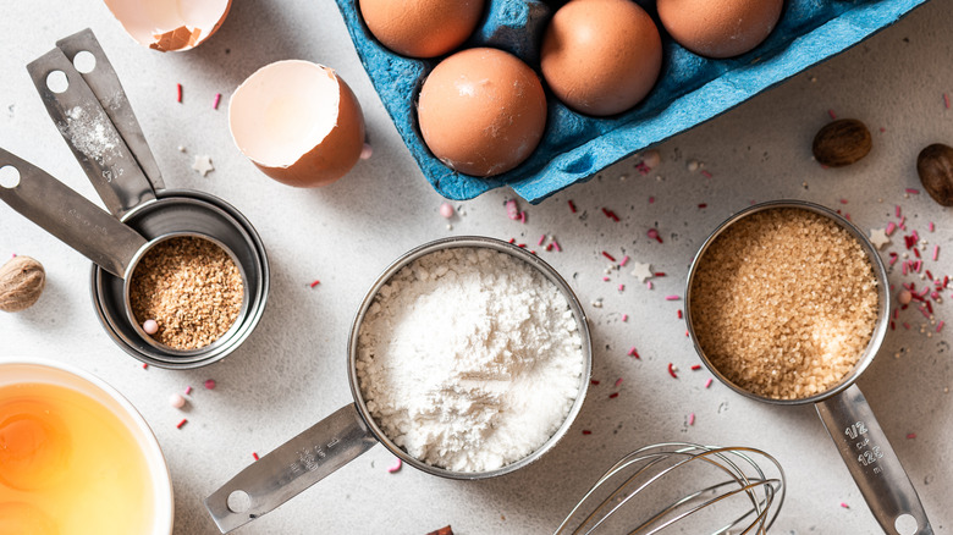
- What's the range from the camera to the brown sugar near column 785, row 303? Tell me briefly.
- I'd say 379mm.
- The whole nutmeg near column 842, row 143 — depth? Tell me briefly.
- Its depth is about 389mm.
- distance from camera to the measuring cup filled with flour near column 440, row 376? Tell me briefly.
- 360mm.
- Depth to the ground spice in measuring cup near column 187, row 292, please. Tell me briefly.
- That's 380mm.
- Tell me the distance from the viewpoint to the cracked eggshell near column 297, row 122. Tell me briefly.
- 384mm or so.
- Is the spot at column 343, row 275 less than 600mm away from where the picture was taken? True or false?
- true
- From the camera's point of view, is the spot at column 235, row 186 more than 200mm away? True or false?
- true
- Give the depth of the spot at column 628, row 242 relative to the camera. Tell me briefly.
- Around 399mm.
